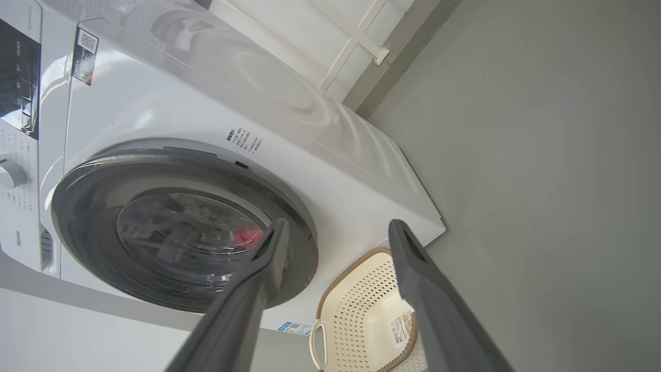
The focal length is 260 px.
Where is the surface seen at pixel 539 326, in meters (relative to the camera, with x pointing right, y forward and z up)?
(0.327, 0.383, -0.184)

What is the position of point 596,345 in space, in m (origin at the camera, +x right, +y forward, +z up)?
(0.358, 0.319, -0.184)

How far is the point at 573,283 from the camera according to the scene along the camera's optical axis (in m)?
0.367

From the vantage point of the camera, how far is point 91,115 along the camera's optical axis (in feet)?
1.115

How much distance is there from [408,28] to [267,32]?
1.994ft

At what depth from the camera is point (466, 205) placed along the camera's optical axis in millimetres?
579

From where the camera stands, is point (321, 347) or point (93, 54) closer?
point (93, 54)

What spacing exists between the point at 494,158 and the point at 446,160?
0.427 ft

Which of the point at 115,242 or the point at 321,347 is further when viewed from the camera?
the point at 321,347

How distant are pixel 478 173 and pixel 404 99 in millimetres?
545

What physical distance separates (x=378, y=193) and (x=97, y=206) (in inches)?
19.18

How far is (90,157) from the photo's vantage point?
1.242 feet

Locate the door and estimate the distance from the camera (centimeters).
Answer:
(93, 233), 45.1 centimeters

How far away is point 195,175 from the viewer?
37.0cm

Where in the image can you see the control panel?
(15, 88)

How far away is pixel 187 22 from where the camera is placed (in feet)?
1.521

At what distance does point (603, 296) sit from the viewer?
1.089 feet

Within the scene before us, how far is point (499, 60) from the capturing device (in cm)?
66.0
